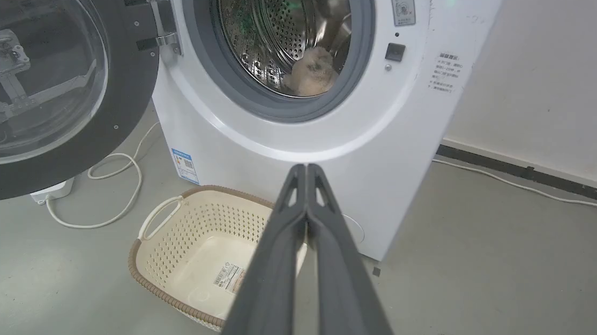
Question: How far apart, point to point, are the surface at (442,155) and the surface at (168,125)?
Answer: approx. 90.7 centimeters

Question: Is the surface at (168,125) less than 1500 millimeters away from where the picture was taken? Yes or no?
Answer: yes

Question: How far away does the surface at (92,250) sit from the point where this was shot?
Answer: approx. 63.4 centimeters

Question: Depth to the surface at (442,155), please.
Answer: approx. 95.3 centimeters

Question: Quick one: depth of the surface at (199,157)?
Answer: approx. 67.5 centimeters

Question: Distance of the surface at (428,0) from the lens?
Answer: approx. 29.2 centimeters

